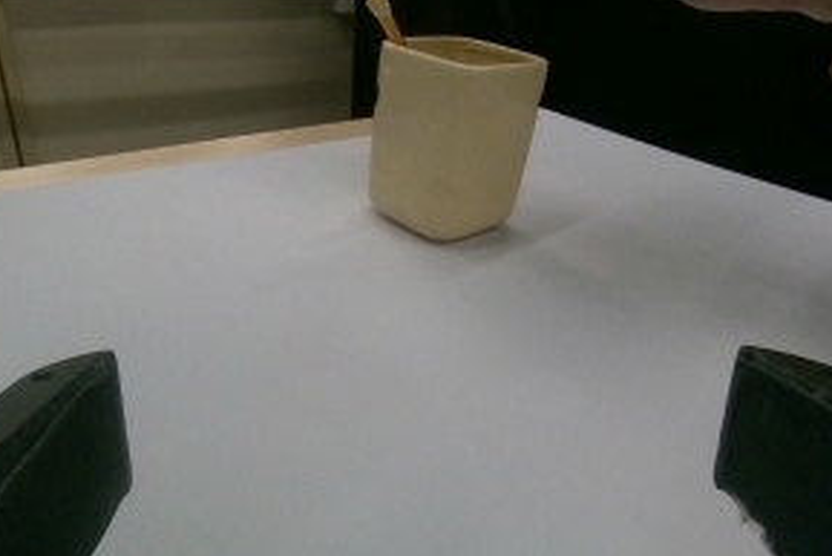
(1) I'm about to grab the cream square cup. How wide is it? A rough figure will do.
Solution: 10 cm
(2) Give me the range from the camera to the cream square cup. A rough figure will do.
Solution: 34 cm
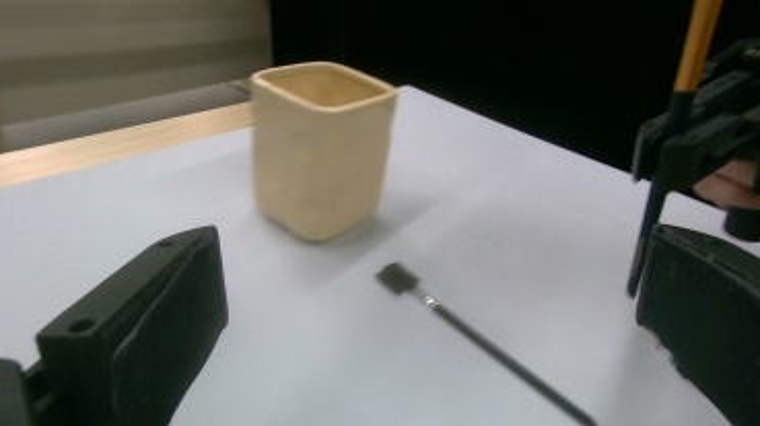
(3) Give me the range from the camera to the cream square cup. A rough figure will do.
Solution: 29 cm
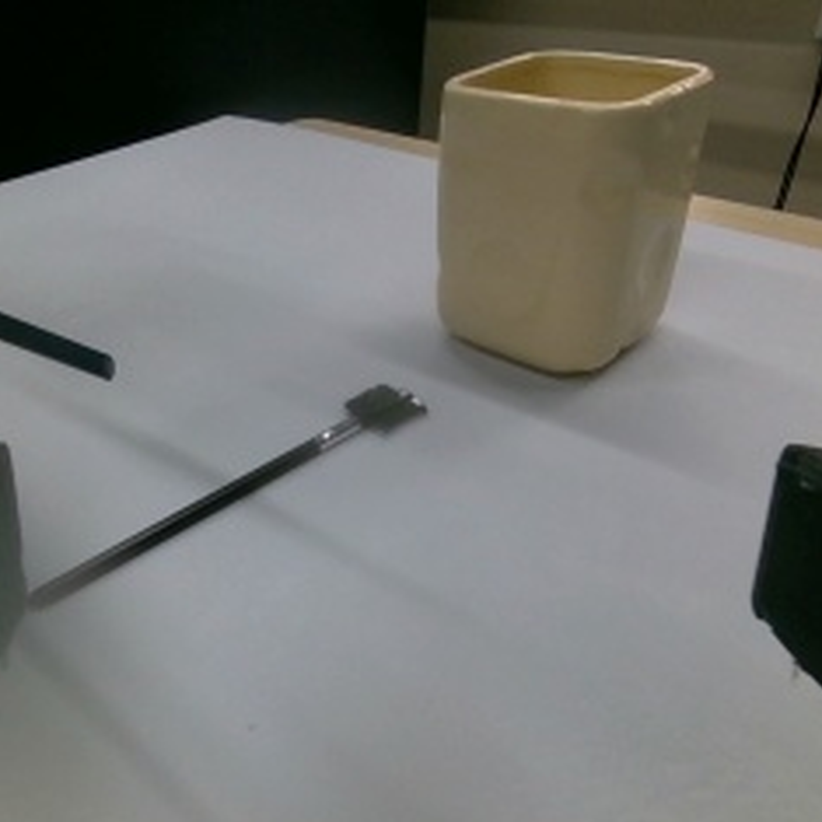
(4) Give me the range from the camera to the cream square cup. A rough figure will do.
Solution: 26 cm
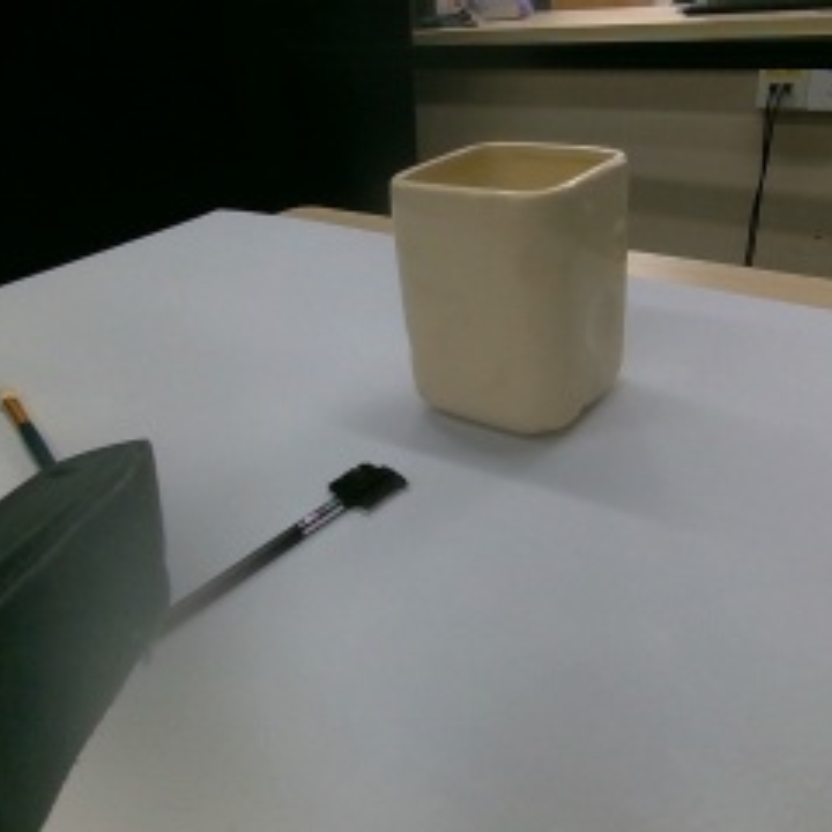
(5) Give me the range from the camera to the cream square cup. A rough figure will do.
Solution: 28 cm
